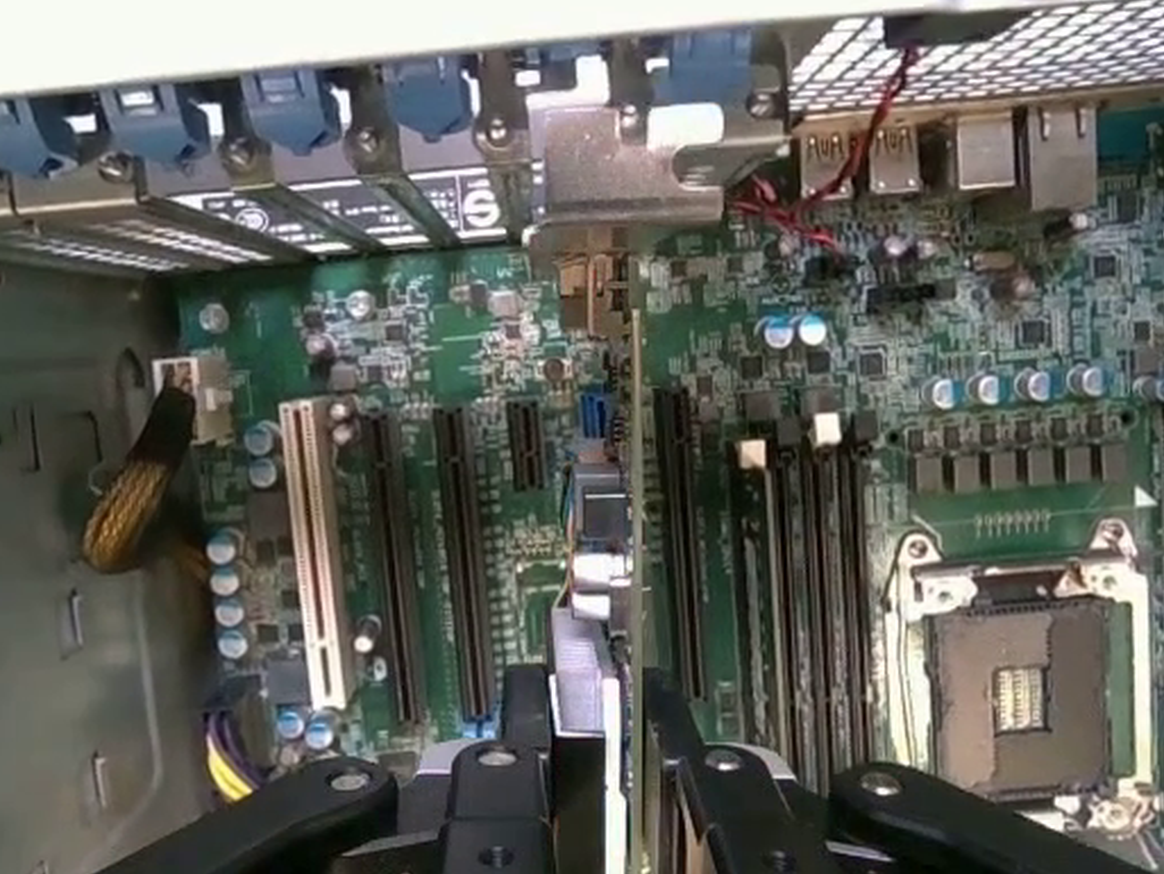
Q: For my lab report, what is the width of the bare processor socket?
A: about 0.049 m
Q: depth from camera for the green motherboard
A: about 0.248 m
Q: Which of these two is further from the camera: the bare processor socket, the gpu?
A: the bare processor socket
